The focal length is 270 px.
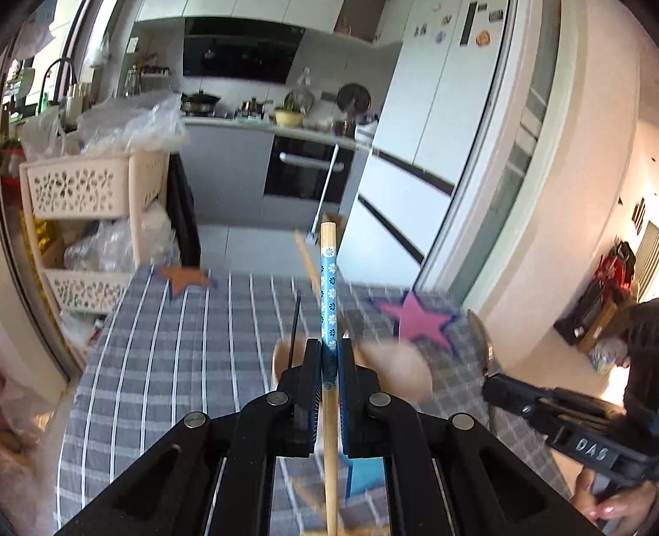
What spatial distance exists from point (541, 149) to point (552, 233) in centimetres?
27.6

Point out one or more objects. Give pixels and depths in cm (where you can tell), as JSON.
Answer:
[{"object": "blue flowered band", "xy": [328, 286]}, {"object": "orange star", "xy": [185, 279], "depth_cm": 47.6}, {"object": "beige utensil holder", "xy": [396, 368], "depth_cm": 26.3}, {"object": "black chopstick", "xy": [294, 329], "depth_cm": 41.5}]

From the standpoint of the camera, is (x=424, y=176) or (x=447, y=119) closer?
(x=447, y=119)

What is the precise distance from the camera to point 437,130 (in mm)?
873

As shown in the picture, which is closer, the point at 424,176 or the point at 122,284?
the point at 122,284

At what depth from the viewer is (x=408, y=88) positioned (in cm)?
104.2

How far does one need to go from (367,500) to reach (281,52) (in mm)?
2370

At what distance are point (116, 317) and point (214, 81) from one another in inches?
83.56

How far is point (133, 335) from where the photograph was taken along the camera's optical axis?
1.090 ft

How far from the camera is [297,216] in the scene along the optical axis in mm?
2023

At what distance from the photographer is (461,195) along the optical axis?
1.897 feet

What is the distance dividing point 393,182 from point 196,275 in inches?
38.31

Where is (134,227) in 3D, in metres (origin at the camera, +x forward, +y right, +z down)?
(0.464, -0.425, -0.093)

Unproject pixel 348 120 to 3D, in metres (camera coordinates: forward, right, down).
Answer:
(2.147, 0.174, -1.333)

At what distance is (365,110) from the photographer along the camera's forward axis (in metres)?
2.155

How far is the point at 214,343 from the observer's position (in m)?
0.373

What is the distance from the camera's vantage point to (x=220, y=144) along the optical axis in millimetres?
1547
